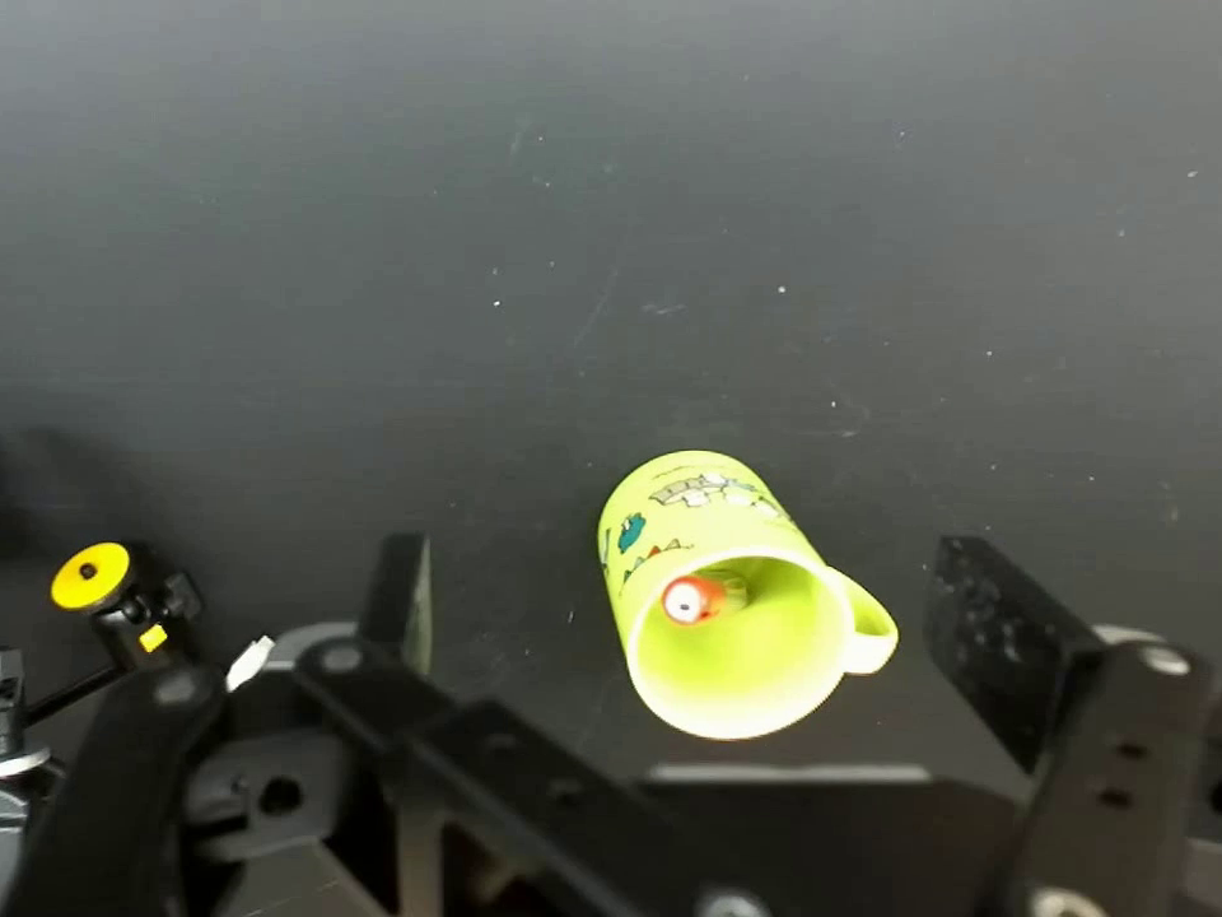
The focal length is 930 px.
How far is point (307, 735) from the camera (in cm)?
11.2
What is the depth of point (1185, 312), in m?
0.409
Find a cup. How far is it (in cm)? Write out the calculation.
Position in the image: (684, 508)
Edges: (611, 495), (814, 709)
Size in pixels = sqrt((814 - 611)^2 + (709 - 495)^2) = 295 px
Actual size: about 12.2 cm
Distance = focal length * actual size / size in pixels = 930 * 12.2 / 295 = 38.5 cm
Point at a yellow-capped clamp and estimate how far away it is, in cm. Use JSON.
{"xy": [91, 576], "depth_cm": 40.2}
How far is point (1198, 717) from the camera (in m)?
0.103
